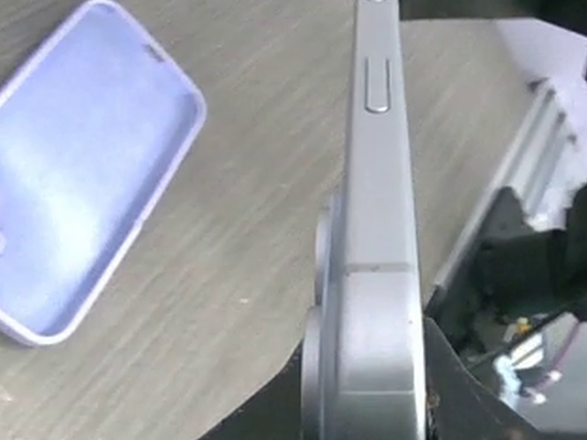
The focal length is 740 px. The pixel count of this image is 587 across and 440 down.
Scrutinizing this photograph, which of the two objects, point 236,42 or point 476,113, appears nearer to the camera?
point 236,42

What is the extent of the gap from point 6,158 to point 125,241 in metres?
0.057

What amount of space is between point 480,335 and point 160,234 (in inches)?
10.71

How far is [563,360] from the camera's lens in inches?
25.30

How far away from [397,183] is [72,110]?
280mm

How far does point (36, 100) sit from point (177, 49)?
0.292ft

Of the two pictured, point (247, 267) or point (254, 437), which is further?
point (247, 267)

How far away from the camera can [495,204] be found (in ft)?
1.958

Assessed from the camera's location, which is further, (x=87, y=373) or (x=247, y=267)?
(x=247, y=267)

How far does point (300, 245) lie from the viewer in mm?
422

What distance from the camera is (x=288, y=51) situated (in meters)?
0.456

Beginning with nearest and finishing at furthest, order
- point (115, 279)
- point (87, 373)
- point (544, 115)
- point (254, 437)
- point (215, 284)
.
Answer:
1. point (254, 437)
2. point (87, 373)
3. point (115, 279)
4. point (215, 284)
5. point (544, 115)

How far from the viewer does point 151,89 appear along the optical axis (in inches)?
14.53

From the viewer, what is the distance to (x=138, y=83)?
14.34 inches

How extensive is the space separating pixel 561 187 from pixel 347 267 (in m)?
0.717

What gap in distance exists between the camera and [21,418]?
0.286 meters

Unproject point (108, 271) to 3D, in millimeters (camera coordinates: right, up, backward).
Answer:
(-76, -22, -318)

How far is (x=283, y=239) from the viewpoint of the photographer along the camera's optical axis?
413 millimetres

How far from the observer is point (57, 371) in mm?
301

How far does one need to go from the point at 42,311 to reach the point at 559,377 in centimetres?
47.4

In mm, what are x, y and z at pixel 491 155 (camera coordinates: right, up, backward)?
(175, 57, -637)

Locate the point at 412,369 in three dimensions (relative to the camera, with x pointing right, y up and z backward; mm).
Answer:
(10, -12, -60)

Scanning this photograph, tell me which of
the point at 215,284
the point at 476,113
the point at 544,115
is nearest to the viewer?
the point at 215,284
